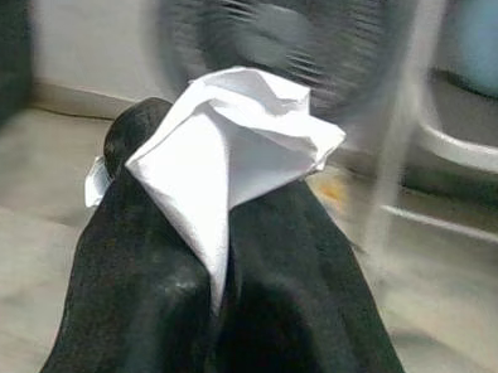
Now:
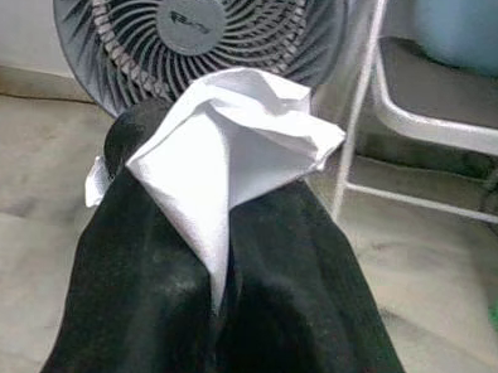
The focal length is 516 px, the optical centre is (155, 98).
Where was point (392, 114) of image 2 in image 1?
[434, 139]
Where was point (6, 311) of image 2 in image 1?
[56, 312]
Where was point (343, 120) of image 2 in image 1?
[381, 149]
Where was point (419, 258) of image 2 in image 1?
[458, 286]
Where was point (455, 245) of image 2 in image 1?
[495, 275]
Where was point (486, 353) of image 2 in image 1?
out of view
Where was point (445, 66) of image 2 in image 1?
[486, 97]
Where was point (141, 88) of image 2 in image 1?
hidden
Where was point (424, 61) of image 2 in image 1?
[465, 91]
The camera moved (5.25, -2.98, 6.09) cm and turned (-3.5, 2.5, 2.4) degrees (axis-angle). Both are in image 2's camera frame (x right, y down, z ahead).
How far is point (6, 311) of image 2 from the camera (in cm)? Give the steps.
Same point in image 1: (56, 312)
Lens distortion: small
With the camera's turn undone = (56, 312) rotated by (3.5, -2.5, -2.4) degrees = (43, 282)
Parallax in x = 43 − 6 = 37 px
Pixels from centre = 43 − 155 = -112 px
Depth = (focal length × move right − pixels from centre × move ahead) / parallax = (516 × 5.25 − (-112) × 6.09) / 37 = (2709 − (-682.08)) / 37 = 3391.08 / 37 = 91.7 cm
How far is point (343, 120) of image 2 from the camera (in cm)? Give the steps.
Same point in image 1: (381, 149)
Lens distortion: small
With the camera's turn undone = (381, 149) rotated by (3.5, -2.5, -2.4) degrees = (355, 108)
Parallax in x = 355 − 343 = 12 px
Pixels from centre = 355 − 155 = 200 px
Depth = (focal length × move right − pixels from centre × move ahead) / parallax = (516 × 5.25 − 200 × 6.09) / 12 = (2709 − 1218) / 12 = 1491 / 12 = 124.2 cm
